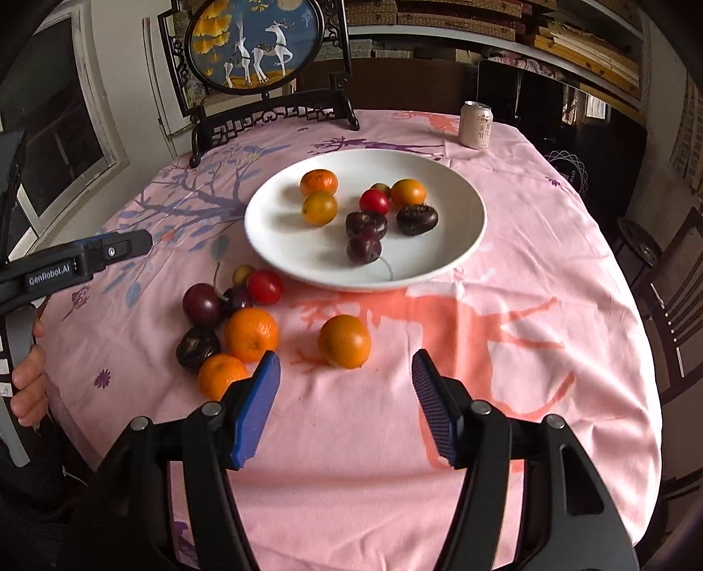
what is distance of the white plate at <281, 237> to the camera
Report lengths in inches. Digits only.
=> 10.8
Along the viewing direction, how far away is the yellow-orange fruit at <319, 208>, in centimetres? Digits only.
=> 26.8
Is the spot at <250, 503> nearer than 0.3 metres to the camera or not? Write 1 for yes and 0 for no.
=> 1
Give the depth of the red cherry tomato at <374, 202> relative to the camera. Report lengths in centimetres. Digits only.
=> 26.8
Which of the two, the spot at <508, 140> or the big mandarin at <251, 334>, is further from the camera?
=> spot at <508, 140>
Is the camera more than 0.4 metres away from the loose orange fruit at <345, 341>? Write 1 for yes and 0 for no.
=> 0
